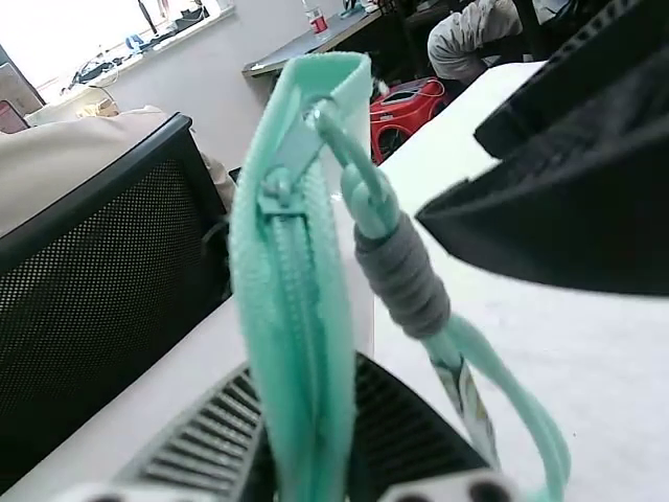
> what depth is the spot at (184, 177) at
52.0 cm.
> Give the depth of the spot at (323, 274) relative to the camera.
9.8 cm.
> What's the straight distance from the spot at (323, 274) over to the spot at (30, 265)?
41.7 cm.
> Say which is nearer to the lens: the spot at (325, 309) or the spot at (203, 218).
The spot at (325, 309).
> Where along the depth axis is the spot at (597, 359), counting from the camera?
24.5 cm.
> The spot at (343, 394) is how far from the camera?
9.7 cm.
